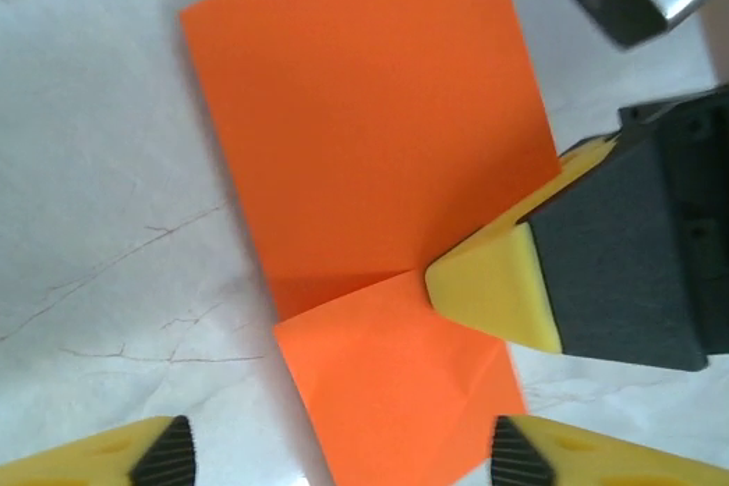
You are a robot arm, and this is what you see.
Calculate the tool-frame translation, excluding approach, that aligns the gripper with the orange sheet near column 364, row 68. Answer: 0.8 cm right, 4.6 cm up.
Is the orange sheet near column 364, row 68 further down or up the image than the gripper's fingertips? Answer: Up.
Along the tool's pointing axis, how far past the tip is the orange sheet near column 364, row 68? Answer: 9.8 cm forward.
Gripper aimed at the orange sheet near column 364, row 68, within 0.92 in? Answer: nope
